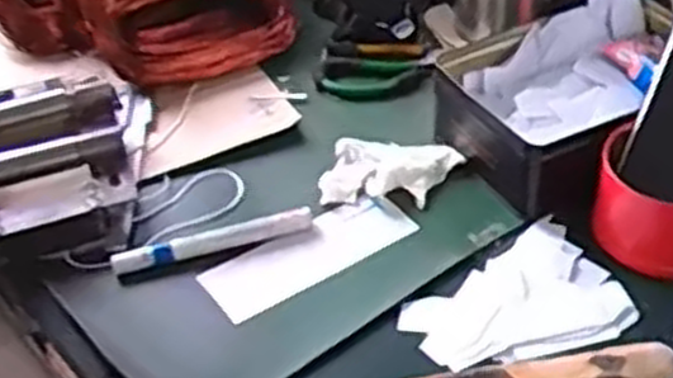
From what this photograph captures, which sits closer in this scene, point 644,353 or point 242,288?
point 644,353

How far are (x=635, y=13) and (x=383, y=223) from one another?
0.306m

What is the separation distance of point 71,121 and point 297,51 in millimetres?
225

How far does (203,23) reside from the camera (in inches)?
37.27

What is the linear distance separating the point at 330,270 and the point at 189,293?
0.328 ft

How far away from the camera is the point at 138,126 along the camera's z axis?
0.877m

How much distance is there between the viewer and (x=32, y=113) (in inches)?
33.13

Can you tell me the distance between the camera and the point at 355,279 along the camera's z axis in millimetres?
714

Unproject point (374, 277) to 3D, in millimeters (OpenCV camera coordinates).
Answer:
(27, 61, 711)

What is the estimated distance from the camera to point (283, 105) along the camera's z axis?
34.73 inches

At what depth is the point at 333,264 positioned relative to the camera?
73.0cm

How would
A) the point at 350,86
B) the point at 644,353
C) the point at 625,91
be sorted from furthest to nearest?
the point at 350,86 → the point at 625,91 → the point at 644,353

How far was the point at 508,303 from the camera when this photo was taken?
0.677 metres

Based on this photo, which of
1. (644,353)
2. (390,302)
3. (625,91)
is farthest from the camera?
(625,91)

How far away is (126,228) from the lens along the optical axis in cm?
77.6

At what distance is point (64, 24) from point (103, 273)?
348mm

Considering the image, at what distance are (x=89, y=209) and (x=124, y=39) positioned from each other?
0.264m

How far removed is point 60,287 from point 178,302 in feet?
0.272

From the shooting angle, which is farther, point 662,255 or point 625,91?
point 625,91

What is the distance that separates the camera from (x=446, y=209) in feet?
2.469

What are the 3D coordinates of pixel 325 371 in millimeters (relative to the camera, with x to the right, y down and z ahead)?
(-7, 115, 654)

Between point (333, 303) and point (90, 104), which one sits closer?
point (333, 303)

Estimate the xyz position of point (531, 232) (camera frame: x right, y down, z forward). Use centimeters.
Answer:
(14.2, 3.2, 73.2)
